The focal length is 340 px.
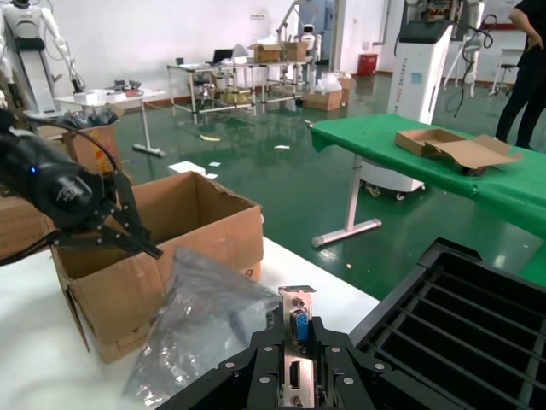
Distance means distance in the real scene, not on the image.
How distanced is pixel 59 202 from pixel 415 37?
2.421 meters

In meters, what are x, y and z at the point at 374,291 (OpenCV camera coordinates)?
(0.489, 0.417, 1.644)

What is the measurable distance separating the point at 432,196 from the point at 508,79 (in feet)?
15.676

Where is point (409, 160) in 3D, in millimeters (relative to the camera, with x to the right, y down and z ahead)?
(513, -178, 1266)

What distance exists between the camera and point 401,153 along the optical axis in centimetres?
133.4

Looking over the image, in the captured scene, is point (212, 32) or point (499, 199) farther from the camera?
point (212, 32)

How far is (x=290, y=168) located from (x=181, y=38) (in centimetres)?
308.5

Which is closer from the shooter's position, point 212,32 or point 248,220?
point 248,220

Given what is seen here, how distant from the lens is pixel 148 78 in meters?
4.736

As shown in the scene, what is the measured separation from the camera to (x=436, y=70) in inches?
87.48

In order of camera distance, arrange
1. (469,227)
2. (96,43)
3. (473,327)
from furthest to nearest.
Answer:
(96,43)
(469,227)
(473,327)

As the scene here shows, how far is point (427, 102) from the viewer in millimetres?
2281

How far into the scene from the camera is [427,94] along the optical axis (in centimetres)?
223.7

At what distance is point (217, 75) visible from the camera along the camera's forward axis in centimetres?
475.3

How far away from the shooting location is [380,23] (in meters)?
6.794

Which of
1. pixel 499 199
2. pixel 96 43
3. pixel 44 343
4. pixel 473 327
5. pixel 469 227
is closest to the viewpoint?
pixel 473 327

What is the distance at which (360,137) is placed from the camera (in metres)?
1.520

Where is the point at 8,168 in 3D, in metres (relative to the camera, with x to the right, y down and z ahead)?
(-0.251, -0.036, 0.312)

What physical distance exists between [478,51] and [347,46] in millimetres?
4689

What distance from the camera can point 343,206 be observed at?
2422mm

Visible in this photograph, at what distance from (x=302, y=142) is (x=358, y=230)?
191.2 centimetres

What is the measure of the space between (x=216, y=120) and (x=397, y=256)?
336.9 centimetres

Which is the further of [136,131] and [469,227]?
[136,131]
